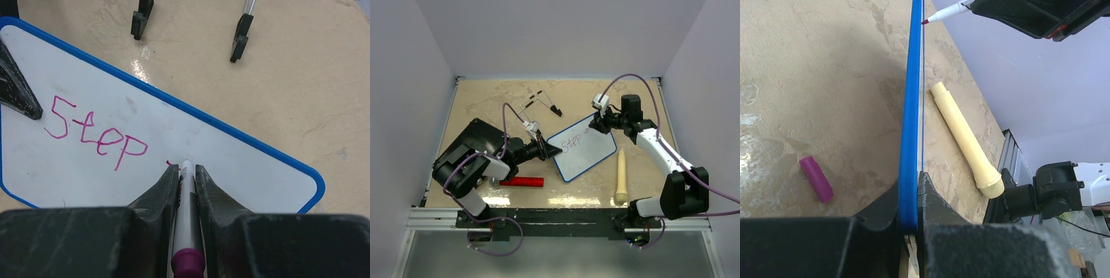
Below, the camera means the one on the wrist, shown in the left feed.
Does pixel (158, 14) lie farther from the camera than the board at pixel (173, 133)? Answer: yep
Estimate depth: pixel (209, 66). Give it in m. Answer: 0.341 meters
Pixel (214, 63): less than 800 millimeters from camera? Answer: yep
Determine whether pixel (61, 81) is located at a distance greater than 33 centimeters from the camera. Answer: nope
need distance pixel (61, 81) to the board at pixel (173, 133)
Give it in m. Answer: 0.106 meters
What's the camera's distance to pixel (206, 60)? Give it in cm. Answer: 34.3 centimeters
